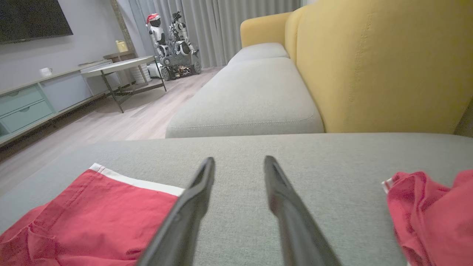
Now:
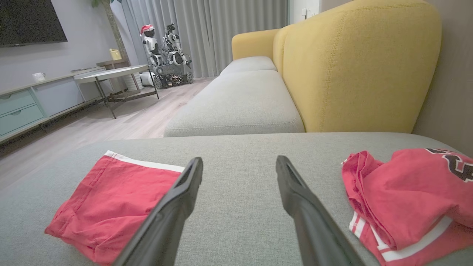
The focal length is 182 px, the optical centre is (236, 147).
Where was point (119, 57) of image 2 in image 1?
[125, 49]
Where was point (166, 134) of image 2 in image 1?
[167, 133]
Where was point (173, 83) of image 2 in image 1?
[180, 74]
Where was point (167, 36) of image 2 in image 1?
[174, 25]
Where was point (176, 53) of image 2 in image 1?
[183, 42]
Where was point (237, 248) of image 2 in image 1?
out of view
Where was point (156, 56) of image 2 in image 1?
[163, 46]
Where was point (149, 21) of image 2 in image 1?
[155, 10]
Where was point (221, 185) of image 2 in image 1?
[224, 210]
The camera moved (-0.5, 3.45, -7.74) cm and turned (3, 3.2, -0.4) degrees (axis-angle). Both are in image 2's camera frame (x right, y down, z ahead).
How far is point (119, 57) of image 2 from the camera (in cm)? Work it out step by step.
In image 1: (125, 49)
Lens distortion: small
With the camera's turn undone = (125, 49) rotated by (-3, -3.2, 0.4) degrees = (114, 57)
Shift in x = 114 - 119 = -5 px, too small to triangulate
Depth ≈ 276.0 cm
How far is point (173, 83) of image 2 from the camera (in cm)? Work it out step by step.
In image 1: (180, 74)
Lens distortion: small
With the camera's turn undone = (180, 74) rotated by (-3, -3.2, 0.4) degrees = (170, 83)
Shift in x = 170 - 173 = -3 px, too small to triangulate
Depth ≈ 320.6 cm
